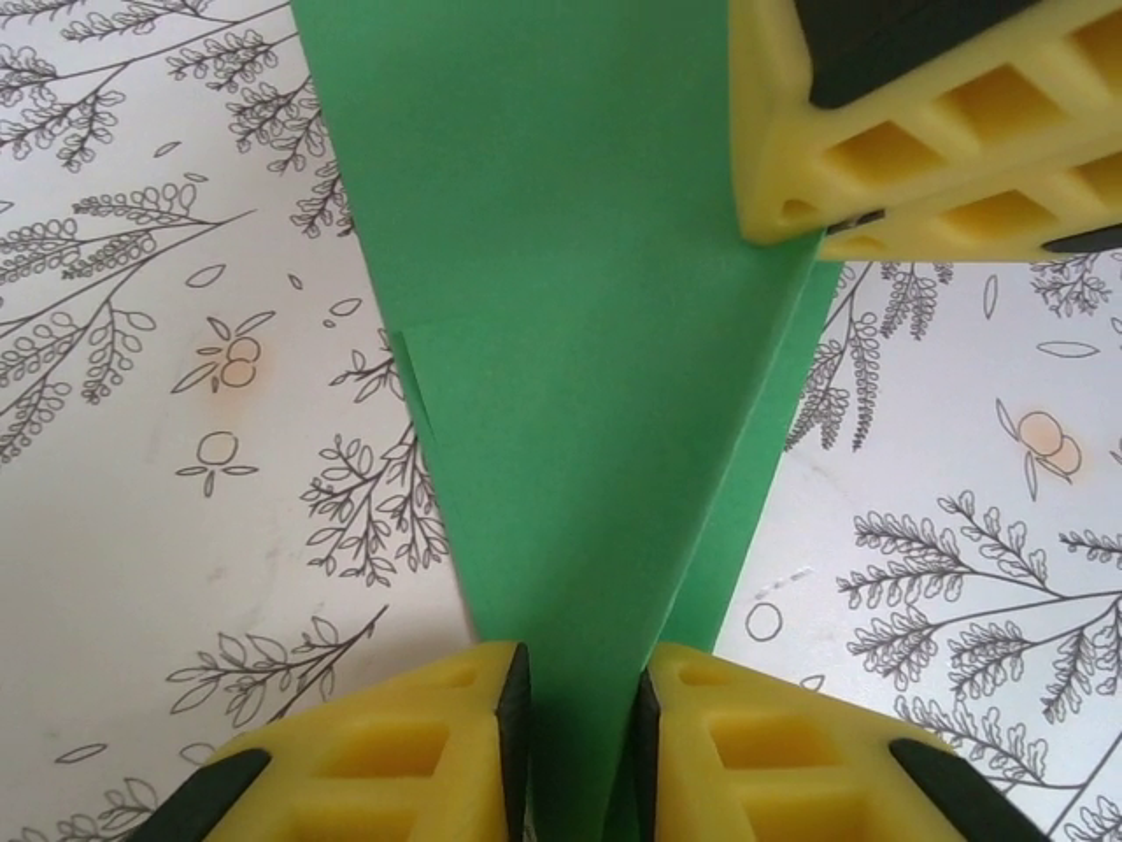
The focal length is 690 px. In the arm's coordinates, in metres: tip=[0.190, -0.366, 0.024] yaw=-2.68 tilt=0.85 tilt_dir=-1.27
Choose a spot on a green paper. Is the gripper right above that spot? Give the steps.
Green paper: at (586, 320)
Spot straight below the gripper: (574, 673)
Gap right in the image ≈ 0.003 m
Gap up in the image ≈ 0.057 m
Image right, in the arm's axes = (cos(yaw), sin(yaw)) = (cos(-2.68), sin(-2.68)) = (-0.895, -0.445)
Image up, in the arm's axes = (-sin(yaw), cos(yaw)) = (0.445, -0.895)
Move = gap right × image right + gap up × image up = 0.003 × (-0.895, -0.445) + 0.057 × (0.445, -0.895) = (0.023, -0.052) m
Target = tip + move = (0.190, -0.366) + (0.023, -0.052) = (0.213, -0.418) m
Distance to move = √(0.023² + (-0.052)²) = 0.057 m
Lined up (within 0.02 m)? 0.057 ≥ 0.02, so no
